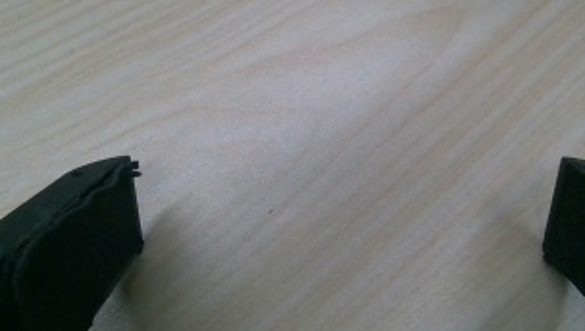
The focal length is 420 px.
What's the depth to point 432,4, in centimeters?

12.6 cm

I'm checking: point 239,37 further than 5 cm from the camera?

yes

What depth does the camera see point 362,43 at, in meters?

0.121 m

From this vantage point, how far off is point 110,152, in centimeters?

11.0 cm

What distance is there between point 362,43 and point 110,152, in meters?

0.076 m

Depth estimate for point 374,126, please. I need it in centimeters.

10.9 cm

